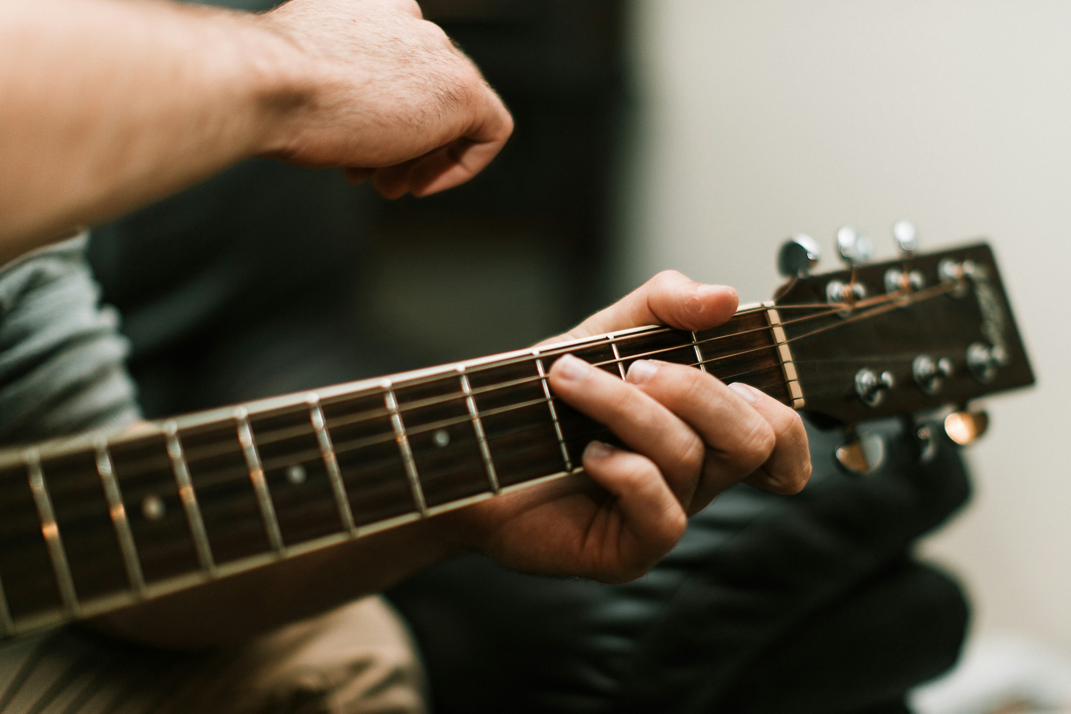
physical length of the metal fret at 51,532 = 5.1 centimeters
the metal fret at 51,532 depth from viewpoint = 21.2 centimeters
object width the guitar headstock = 7.0 centimeters
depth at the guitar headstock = 32.9 centimeters
